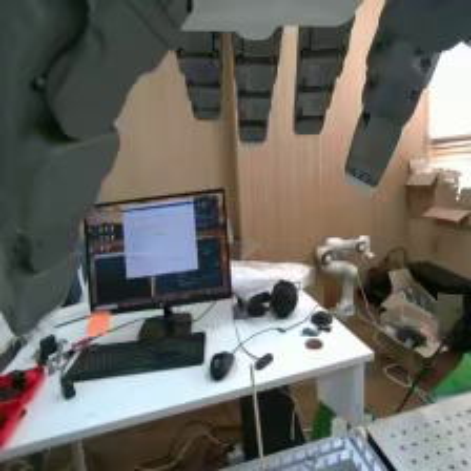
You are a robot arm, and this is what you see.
Nearer to camera: the monitor, or the keyboard at <93, 362>?
the keyboard
how big is the monitor lengthwise
0.52m
